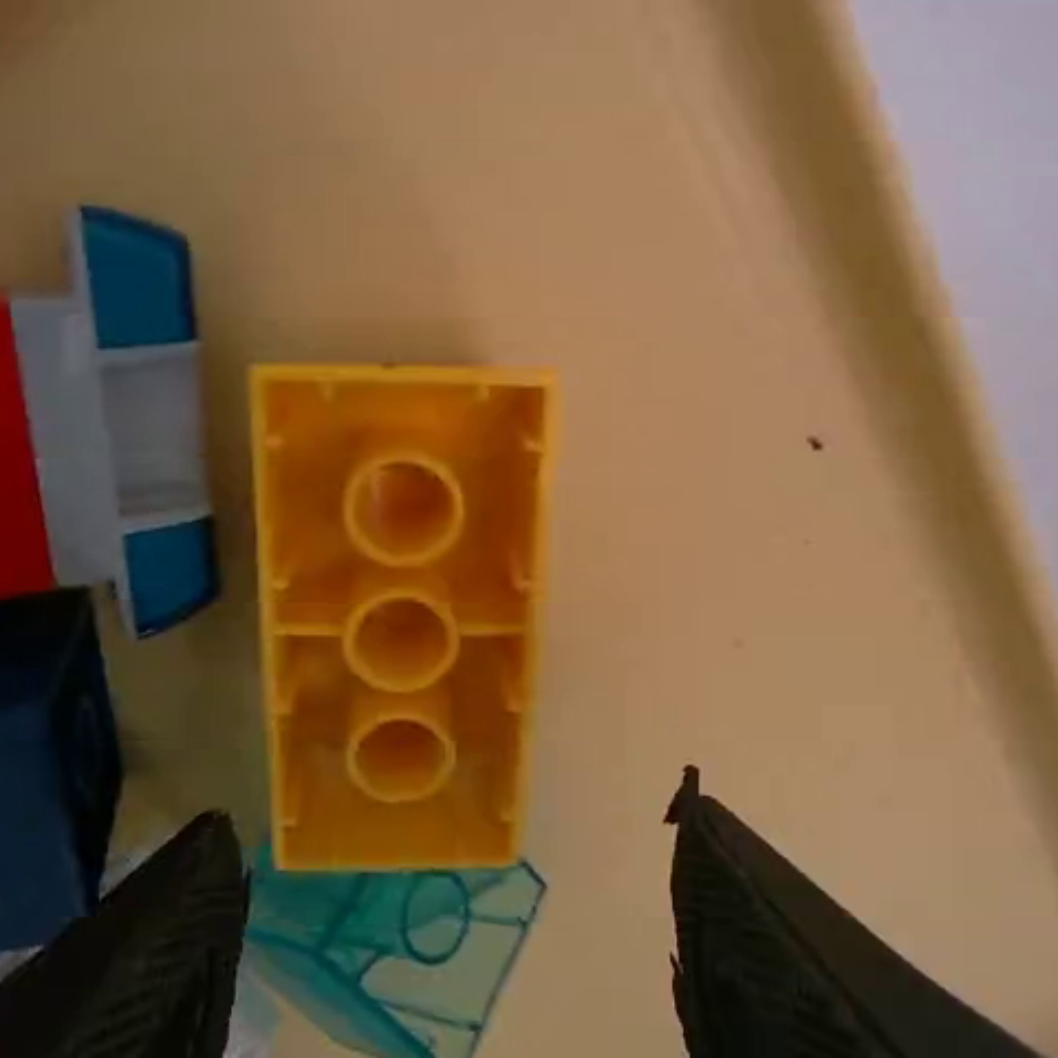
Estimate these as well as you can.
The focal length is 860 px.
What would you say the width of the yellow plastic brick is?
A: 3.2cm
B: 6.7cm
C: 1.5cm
A

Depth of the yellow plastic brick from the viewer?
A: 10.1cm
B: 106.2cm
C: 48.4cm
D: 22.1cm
A

